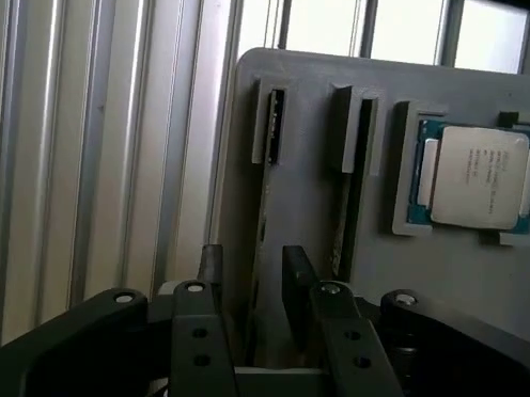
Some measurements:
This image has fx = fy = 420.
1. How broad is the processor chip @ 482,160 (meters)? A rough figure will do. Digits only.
0.04
